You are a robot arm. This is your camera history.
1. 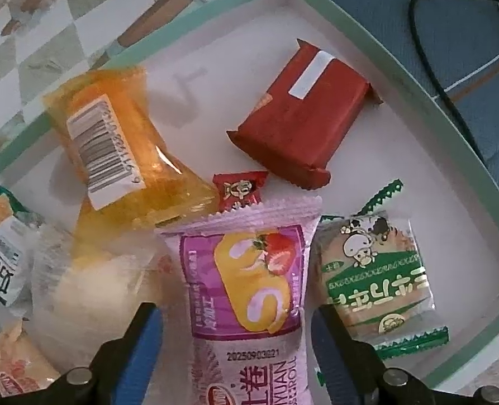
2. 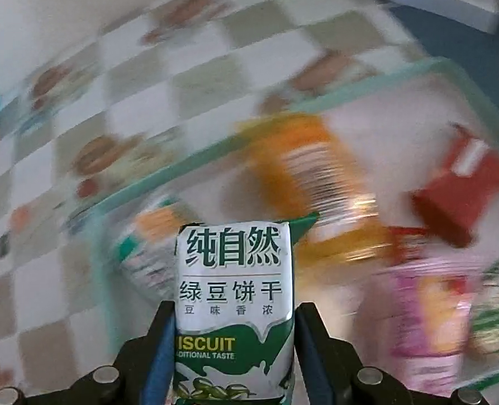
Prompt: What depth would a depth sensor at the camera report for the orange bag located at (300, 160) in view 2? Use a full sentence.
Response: Looking through the camera, the orange bag located at (300, 160) in view 2 is about 17.9 cm away.

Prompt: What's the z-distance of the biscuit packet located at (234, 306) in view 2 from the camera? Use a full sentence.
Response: Looking through the camera, the biscuit packet located at (234, 306) in view 2 is about 10.5 cm away.

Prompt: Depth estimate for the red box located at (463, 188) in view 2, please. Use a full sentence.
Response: The range from the camera to the red box located at (463, 188) in view 2 is 17.7 cm.

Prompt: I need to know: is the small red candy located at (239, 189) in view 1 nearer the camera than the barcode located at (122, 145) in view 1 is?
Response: No.

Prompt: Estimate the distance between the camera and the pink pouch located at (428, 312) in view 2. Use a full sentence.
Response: The pink pouch located at (428, 312) in view 2 is at a depth of 14.0 cm.

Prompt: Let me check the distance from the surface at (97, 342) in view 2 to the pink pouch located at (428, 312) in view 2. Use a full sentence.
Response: The pink pouch located at (428, 312) in view 2 lies at a distance from the surface at (97, 342) in view 2 of about 21.6 cm.

